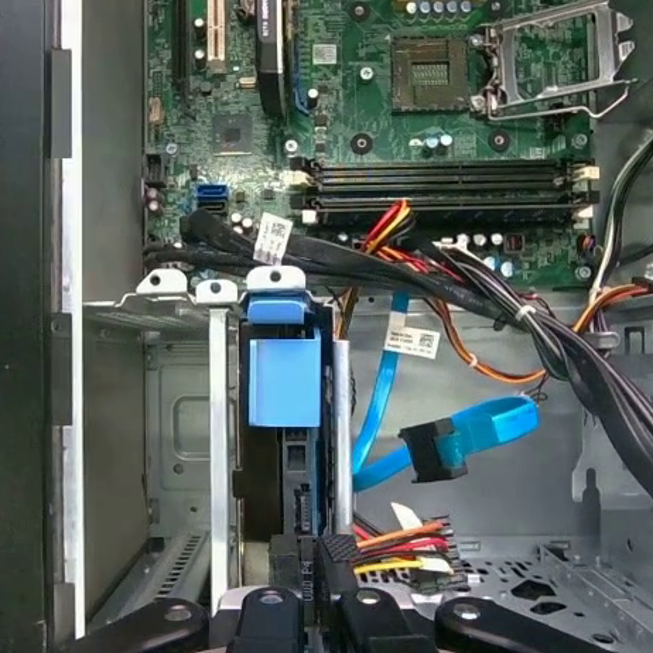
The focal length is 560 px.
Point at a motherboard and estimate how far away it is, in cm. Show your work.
Location: (315, 113)
Edge pixels: (146, 144), (591, 144)
Span in the image = 591 − 146 = 445 px
True span ≈ 24.3 cm
Distance from the camera = focal length × true span ÷ span in the image = 560 × 24.3 ÷ 445 = 30.6 cm
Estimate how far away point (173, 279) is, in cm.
16.8
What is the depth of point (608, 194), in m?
0.309
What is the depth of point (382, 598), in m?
0.113
